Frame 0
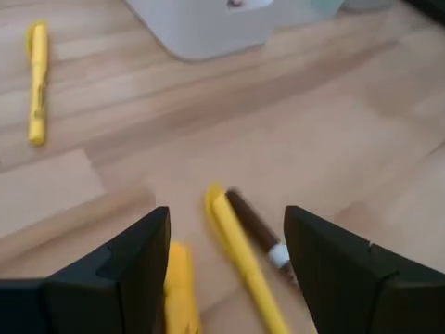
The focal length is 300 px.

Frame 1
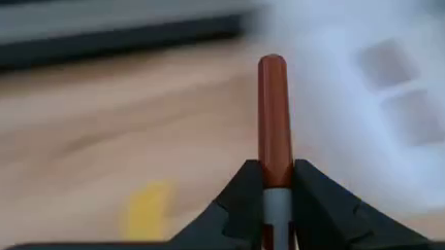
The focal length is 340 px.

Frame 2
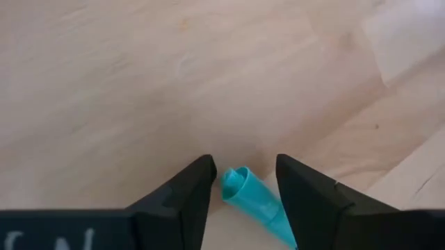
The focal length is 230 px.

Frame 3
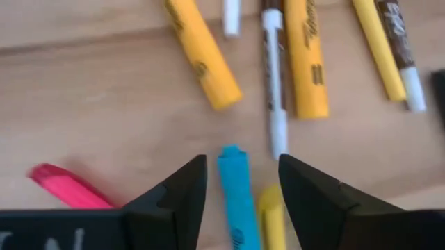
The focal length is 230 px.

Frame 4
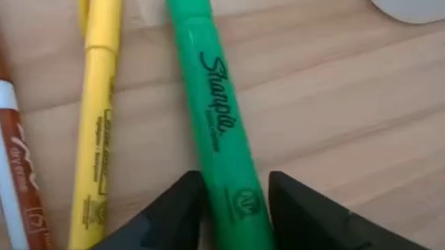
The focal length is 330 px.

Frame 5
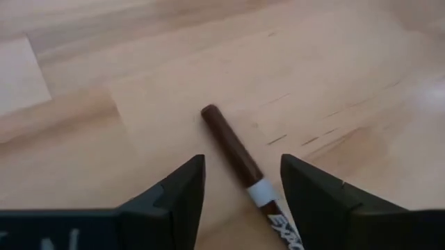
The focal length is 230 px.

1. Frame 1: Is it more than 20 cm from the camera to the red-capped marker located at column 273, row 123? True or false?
False
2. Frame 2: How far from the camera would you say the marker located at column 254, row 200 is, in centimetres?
10
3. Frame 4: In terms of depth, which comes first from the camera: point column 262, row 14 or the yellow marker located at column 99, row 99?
yellow marker located at column 99, row 99
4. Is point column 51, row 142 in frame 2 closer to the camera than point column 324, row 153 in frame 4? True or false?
True
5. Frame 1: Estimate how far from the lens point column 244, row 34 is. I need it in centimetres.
30
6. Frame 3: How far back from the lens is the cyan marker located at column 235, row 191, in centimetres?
13
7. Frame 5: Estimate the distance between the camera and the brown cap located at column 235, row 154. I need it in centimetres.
12
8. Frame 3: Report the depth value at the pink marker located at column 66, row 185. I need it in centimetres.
12
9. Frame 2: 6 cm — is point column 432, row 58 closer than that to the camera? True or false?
False
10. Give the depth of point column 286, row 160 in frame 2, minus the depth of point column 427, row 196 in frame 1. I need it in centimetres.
-15
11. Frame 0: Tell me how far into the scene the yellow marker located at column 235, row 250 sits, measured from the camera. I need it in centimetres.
18
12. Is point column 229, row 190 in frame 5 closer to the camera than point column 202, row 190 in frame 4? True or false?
False
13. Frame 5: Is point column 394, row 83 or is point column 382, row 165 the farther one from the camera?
point column 394, row 83
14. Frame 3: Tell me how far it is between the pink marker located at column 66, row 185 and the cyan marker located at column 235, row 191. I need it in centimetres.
9
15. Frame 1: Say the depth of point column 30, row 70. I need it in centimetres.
25
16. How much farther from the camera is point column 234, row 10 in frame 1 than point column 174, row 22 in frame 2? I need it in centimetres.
20
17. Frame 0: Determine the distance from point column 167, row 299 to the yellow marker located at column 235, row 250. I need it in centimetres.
5
